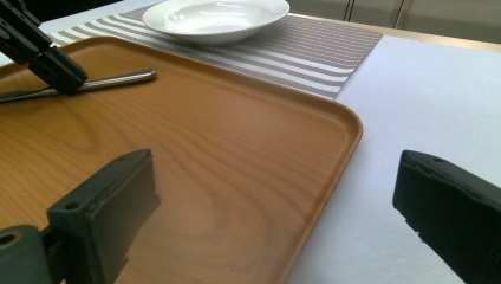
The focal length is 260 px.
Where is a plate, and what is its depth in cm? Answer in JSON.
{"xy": [209, 21], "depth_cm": 41.5}
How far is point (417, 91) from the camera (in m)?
0.26
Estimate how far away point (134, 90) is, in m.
0.26
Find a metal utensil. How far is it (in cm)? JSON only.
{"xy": [135, 77], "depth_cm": 27.1}
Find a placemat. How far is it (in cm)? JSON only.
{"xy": [305, 53], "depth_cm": 32.3}
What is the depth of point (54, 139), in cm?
20.9
